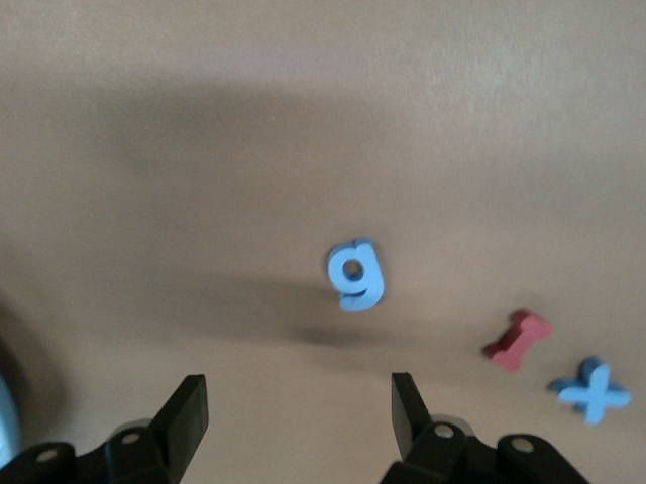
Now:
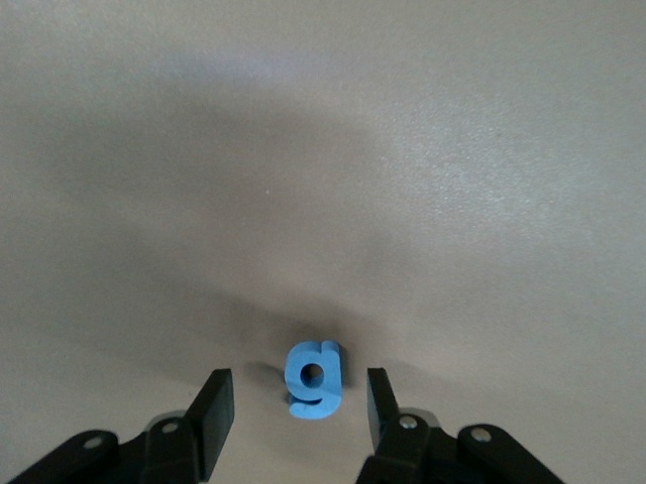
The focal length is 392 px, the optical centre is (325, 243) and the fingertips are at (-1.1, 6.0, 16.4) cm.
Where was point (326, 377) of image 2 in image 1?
[366, 269]
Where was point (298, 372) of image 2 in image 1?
[340, 270]
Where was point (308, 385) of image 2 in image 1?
[352, 279]
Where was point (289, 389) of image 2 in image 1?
[336, 287]
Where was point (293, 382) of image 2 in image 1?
[338, 280]
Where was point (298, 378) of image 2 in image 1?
[341, 275]
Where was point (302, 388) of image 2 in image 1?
[347, 283]
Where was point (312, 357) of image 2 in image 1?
[349, 254]
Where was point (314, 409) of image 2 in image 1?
[361, 300]
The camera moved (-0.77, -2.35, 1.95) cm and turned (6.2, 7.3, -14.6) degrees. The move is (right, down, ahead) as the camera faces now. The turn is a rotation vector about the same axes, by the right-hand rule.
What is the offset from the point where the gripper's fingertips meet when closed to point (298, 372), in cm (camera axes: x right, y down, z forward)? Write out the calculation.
Match in image 1: (340, 270)
Lens distortion: small
With the camera's turn undone = (340, 270) rotated by (-6.2, -7.3, 14.6) degrees = (277, 309)
Shift in y = 309 - 372 = -63 px
Pixels from centre = 309 - 243 = 66 px
Depth = (focal length * move down - pixels from centre * move ahead) / shift = (392 * (-2.35) - 66 * 1.95) / (-63) = (-921.2 - 128.7) / (-63) = -1049.9 / (-63) = 16.7 cm
Right of the camera = (x - centre x) * depth / focal length = (298 - 325) * 16.7 / 392 = -1.2 cm
Down from the camera = (y - centre y) * depth / focal length = (372 - 243) * 16.7 / 392 = 5.5 cm
From the fingertips = (right, down, depth) - fingertips = (-1.2, 5.5, 16.7) - (-1.1, 6.0, 16.4) = (-0.1, -0.5, 0.3) cm
Between the fingers? yes
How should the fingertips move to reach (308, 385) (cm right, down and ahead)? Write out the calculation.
Match in image 1: (352, 279)
Lens distortion: small
With the camera's turn undone = (352, 279) rotated by (-6.2, -7.3, 14.6) degrees = (287, 321)
Shift in y = 321 - 385 = -64 px
Pixels from centre = 321 - 243 = 78 px
Depth = (focal length * move down - pixels from centre * move ahead) / shift = (392 * (-2.35) - 78 * 1.95) / (-64) = (-921.2 - 152.1) / (-64) = -1073.3 / (-64) = 16.8 cm
Right of the camera = (x - centre x) * depth / focal length = (308 - 325) * 16.8 / 392 = -0.7 cm
Down from the camera = (y - centre y) * depth / focal length = (385 - 243) * 16.8 / 392 = 6.1 cm
From the fingertips = (right, down, depth) - fingertips = (-0.7, 6.1, 16.8) - (-1.1, 6.0, 16.4) = (0.4, 0.1, 0.4) cm
Between the fingers? yes
